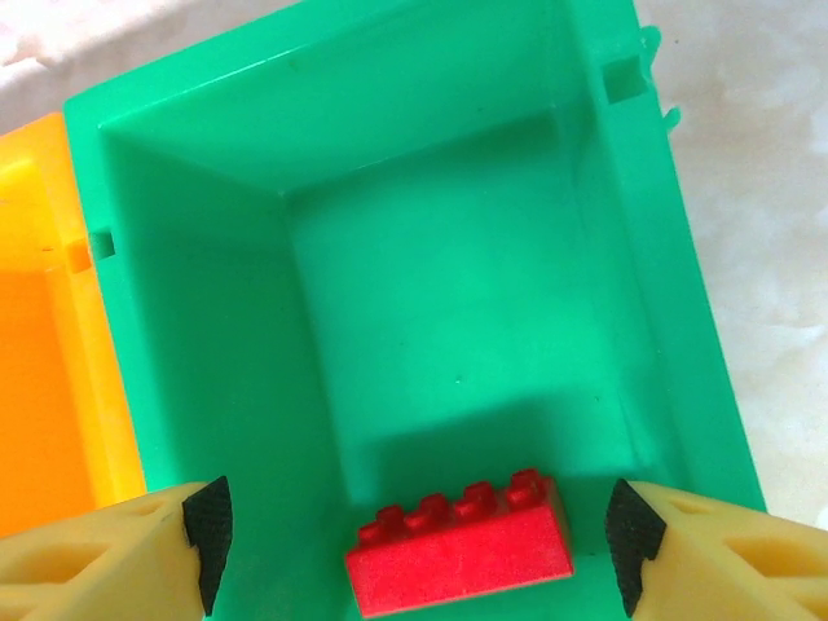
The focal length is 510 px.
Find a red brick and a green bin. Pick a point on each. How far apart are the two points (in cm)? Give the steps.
Red brick: at (459, 559), depth ≈ 14.4 cm
Green bin: at (388, 91), depth ≈ 12.8 cm
Gap across the image ≈ 12.7 cm
Depth gap = 14.4 - 12.8 = 1.6 cm
Total distance = sqrt(gap across the image^2 + depth gap^2) = sqrt(12.7^2 + 1.6^2) = 12.8 cm
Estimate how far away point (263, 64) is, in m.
0.106
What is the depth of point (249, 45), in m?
0.105
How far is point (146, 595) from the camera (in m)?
0.068
